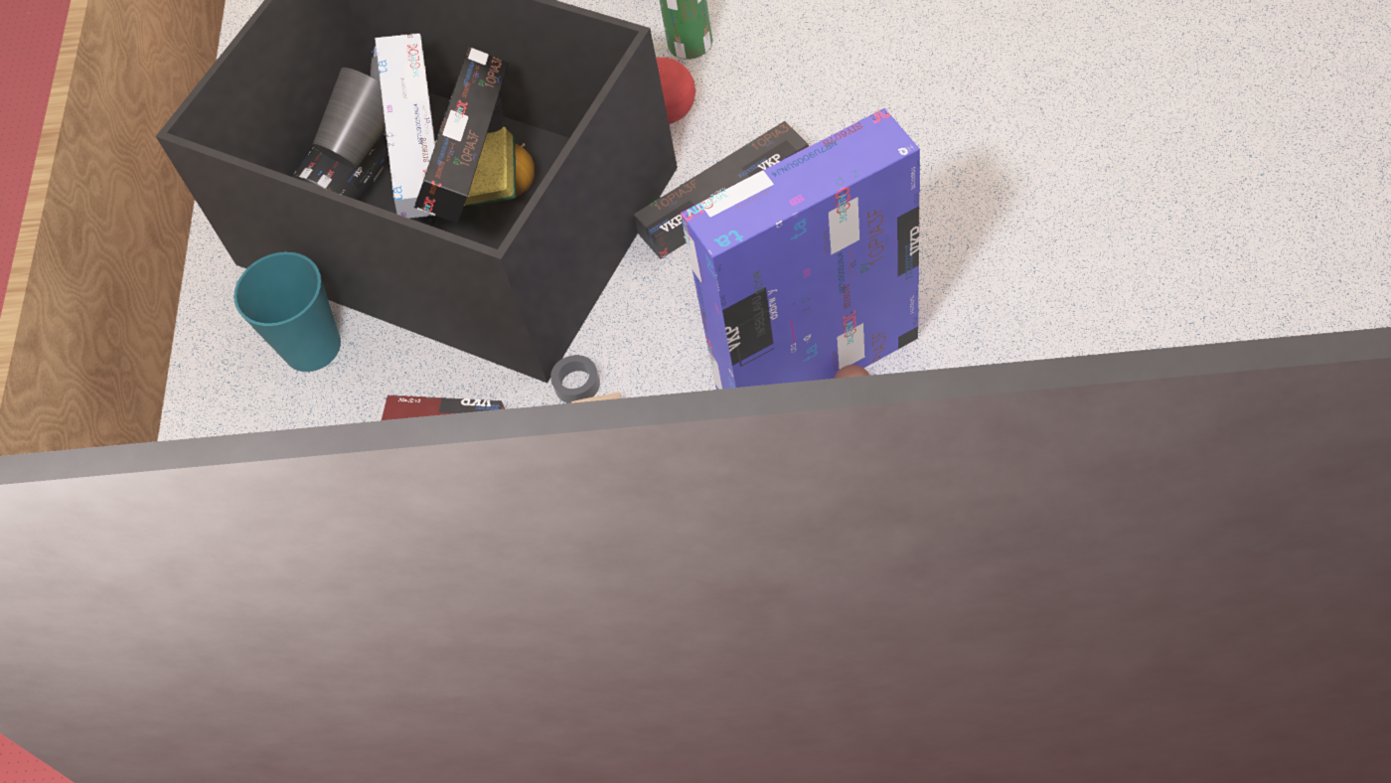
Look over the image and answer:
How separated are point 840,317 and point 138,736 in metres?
0.721

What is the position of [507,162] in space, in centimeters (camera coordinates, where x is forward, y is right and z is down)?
(168.1, -19.9, -24.2)

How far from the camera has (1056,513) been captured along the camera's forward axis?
1042mm

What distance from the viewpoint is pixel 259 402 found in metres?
1.663

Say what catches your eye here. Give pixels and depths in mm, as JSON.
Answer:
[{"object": "box", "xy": [812, 259], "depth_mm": 1400}]

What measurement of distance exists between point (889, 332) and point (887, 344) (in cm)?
2.0

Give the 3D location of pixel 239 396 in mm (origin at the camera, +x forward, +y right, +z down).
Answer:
(1670, -477, 6)

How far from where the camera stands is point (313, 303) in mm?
1585

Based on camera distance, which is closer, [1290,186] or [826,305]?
[826,305]

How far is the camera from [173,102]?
6.552 ft

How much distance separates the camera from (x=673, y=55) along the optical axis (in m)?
1.839

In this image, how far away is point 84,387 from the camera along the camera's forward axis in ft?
5.527

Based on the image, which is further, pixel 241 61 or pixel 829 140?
pixel 241 61

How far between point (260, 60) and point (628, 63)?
1.335 ft

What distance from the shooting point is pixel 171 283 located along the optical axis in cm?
193.8

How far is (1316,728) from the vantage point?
144.2 cm

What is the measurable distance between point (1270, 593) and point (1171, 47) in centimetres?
80.5

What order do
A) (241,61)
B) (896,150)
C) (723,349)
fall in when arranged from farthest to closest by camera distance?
1. (241,61)
2. (723,349)
3. (896,150)
